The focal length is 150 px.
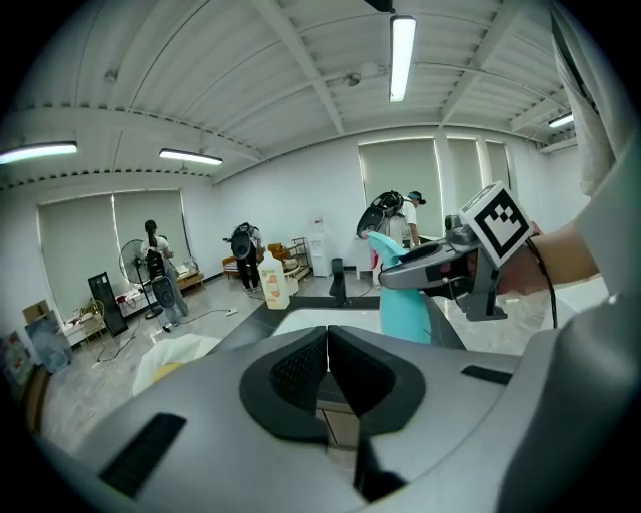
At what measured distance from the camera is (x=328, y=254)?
306.7 cm

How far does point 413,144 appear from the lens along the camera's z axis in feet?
7.64

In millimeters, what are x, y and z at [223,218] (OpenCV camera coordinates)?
(-2850, -1015, 3823)

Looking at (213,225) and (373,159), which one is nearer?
(373,159)

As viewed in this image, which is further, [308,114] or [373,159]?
[373,159]

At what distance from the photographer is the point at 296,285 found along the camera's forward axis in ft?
8.27

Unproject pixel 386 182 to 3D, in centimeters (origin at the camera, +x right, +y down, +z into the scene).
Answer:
(124.5, -141.2, 269.1)

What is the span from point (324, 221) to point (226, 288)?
2564mm

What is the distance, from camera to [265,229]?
3.53 m

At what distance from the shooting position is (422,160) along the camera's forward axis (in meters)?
2.38

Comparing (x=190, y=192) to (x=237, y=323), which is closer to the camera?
(x=237, y=323)

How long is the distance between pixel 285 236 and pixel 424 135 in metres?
3.66

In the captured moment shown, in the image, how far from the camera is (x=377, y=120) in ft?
6.92

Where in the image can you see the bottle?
(403, 310)

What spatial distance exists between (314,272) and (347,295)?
1.02 meters

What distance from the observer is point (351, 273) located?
117.81 inches

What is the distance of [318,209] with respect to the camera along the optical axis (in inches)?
121.81

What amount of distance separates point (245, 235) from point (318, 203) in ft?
5.25
